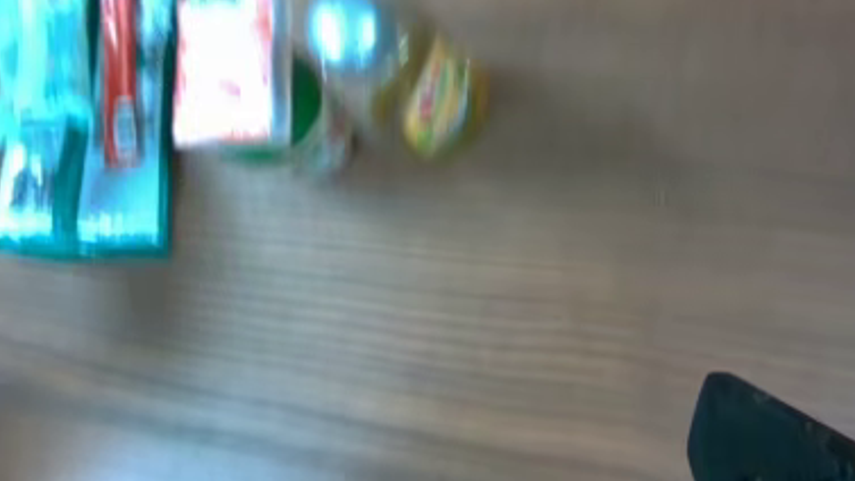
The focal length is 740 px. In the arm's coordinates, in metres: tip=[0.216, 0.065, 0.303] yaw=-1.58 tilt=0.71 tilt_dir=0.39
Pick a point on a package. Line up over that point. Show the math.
Package: at (232, 91)
Going straight down, the gripper lands at: (529, 328)
Gap right in the picture: about -0.121 m
Gap up in the picture: about 0.108 m
Picture right, in the arm's axes = (cos(yaw), sin(yaw)) = (cos(-1.58), sin(-1.58)) = (-0.009, -1.000)
Picture up, in the arm's axes = (-sin(yaw), cos(yaw)) = (1.000, -0.009)
Move = gap right * picture right + gap up * picture up = -0.121 * (-0.009, -1.000) + 0.108 * (1.000, -0.009) = (0.109, 0.120) m
Target = tip + move = (0.216, 0.065) + (0.109, 0.120) = (0.325, 0.185) m
Length of the move = sqrt(0.109^2 + 0.120^2) = 0.162 m
Lined up already (within 0.02 m)? 0.162 >= 0.02, so no
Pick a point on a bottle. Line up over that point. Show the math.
Bottle: at (413, 82)
Going straight down, the gripper lands at: (529, 328)
Gap right in the picture: about -0.034 m
Gap up in the picture: about 0.105 m
Picture right, in the arm's axes = (cos(yaw), sin(yaw)) = (cos(-1.58), sin(-1.58)) = (-0.009, -1.000)
Picture up, in the arm's axes = (-sin(yaw), cos(yaw)) = (1.000, -0.009)
Move = gap right * picture right + gap up * picture up = -0.034 * (-0.009, -1.000) + 0.105 * (1.000, -0.009) = (0.105, 0.033) m
Target = tip + move = (0.216, 0.065) + (0.105, 0.033) = (0.321, 0.098) m
Length of the move = sqrt(0.105^2 + 0.033^2) = 0.110 m
Lined up already (within 0.02 m)? 0.110 >= 0.02, so no
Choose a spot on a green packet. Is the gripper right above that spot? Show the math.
Green packet: at (80, 209)
Going straight down, the gripper lands at: (529, 328)
Gap right in the picture: about -0.283 m
Gap up in the picture: about 0.070 m
Picture right, in the arm's axes = (cos(yaw), sin(yaw)) = (cos(-1.58), sin(-1.58)) = (-0.009, -1.000)
Picture up, in the arm's axes = (-sin(yaw), cos(yaw)) = (1.000, -0.009)
Move = gap right * picture right + gap up * picture up = -0.283 * (-0.009, -1.000) + 0.070 * (1.000, -0.009) = (0.073, 0.282) m
Target = tip + move = (0.216, 0.065) + (0.073, 0.282) = (0.289, 0.347) m
Length of the move = sqrt(0.073^2 + 0.282^2) = 0.291 m
Lined up (within 0.02 m)? 0.291 >= 0.02, so no
